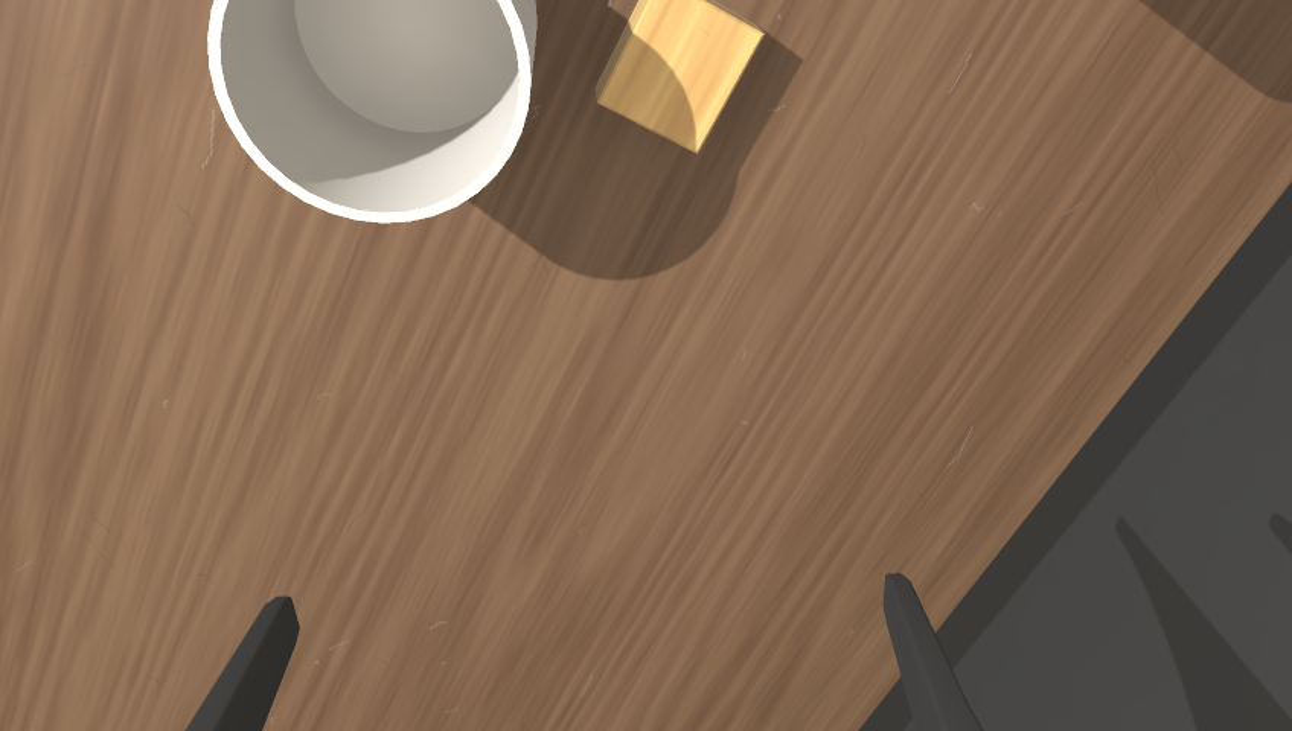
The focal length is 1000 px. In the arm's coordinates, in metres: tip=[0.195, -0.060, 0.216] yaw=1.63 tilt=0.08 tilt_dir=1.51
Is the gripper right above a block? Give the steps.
Block: at (678, 67)
Going straight down, the gripper lands at: (568, 66)
Gap right in the picture ≈ 0.035 m
Gap up in the picture ≈ 0.002 m
Picture right, in the arm's axes = (cos(yaw), sin(yaw)) = (cos(1.63), sin(1.63)) = (-0.059, 0.998)
Picture up, in the arm's axes = (-sin(yaw), cos(yaw)) = (-0.998, -0.059)
Move = gap right * picture right + gap up * picture up = 0.035 * (-0.059, 0.998) + 0.002 * (-0.998, -0.059) = (-0.004, 0.035) m
New position = tip + move = (0.195, -0.060) + (-0.004, 0.035) = (0.191, -0.025) m
Distance to move = sqrt((-0.004)^2 + 0.035^2) = 0.035 m
Lined up (within 0.02 m)? 0.035 >= 0.02, so no
